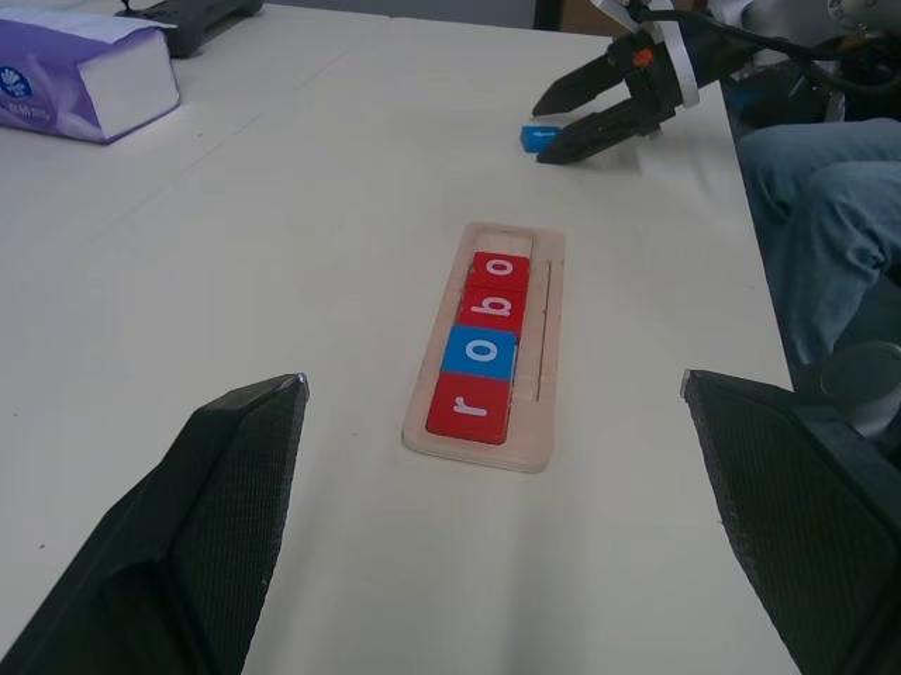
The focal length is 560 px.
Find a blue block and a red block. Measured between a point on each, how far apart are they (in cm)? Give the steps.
Blue block: pixel (480, 352), depth: about 22.1 cm
Red block: pixel (470, 407), depth: about 20.3 cm
Offset in the image plane: about 2.0 cm
Depth offset = 22.1 - 20.3 = 1.8 cm
Distance = sqrt(offset in the image plane^2 + depth offset^2) = sqrt(2.0^2 + 1.8^2) = 2.7 cm
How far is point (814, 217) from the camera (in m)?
0.86
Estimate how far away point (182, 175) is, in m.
0.34
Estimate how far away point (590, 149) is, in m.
0.36
